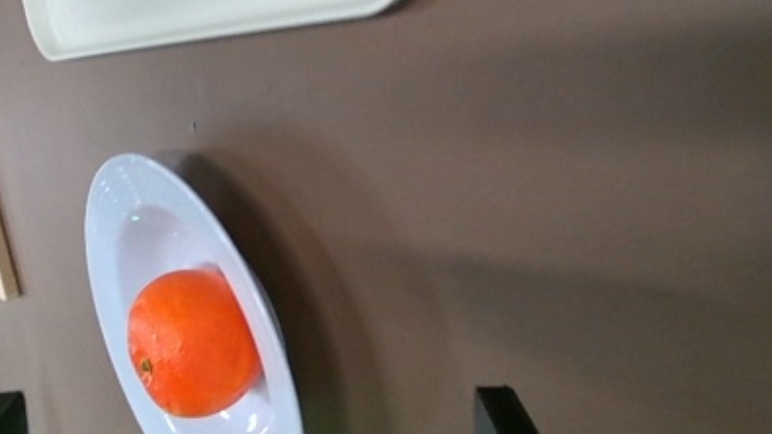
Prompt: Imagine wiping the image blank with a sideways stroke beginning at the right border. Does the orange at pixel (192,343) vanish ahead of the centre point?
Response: no

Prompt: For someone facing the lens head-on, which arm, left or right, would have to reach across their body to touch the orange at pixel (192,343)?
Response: left

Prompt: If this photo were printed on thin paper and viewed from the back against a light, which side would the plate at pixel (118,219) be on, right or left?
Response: right

